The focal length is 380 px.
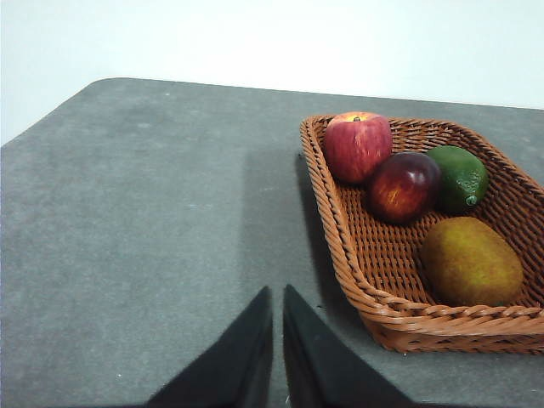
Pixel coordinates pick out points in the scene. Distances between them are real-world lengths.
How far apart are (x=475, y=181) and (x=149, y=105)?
461 millimetres

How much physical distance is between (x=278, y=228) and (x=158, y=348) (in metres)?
0.151

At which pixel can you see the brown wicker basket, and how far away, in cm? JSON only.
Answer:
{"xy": [336, 223], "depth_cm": 26.2}

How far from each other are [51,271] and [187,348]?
125 millimetres

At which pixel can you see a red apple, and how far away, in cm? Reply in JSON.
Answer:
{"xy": [357, 147], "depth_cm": 36.8}

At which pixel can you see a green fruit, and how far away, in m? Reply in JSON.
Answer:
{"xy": [459, 178], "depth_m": 0.346}

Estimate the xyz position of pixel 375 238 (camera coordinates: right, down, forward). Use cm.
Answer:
(8.3, 2.9, 33.2)

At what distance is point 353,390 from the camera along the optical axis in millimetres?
70

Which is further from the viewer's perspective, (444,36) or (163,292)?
(444,36)

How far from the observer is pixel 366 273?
294mm

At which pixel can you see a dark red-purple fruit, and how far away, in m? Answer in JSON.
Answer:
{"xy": [404, 186], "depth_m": 0.324}

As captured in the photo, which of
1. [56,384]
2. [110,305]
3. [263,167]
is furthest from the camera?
[263,167]

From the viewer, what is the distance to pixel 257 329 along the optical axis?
0.093 metres

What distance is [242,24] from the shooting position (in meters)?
0.646

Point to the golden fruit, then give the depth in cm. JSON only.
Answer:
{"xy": [472, 261], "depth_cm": 25.2}

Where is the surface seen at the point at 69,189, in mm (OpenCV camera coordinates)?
(-201, -14, 374)

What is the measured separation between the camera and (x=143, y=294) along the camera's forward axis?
271 mm

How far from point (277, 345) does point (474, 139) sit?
0.311 m

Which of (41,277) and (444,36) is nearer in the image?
(41,277)

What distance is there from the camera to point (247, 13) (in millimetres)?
637

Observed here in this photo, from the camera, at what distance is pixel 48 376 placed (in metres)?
0.215

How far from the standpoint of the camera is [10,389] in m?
0.207
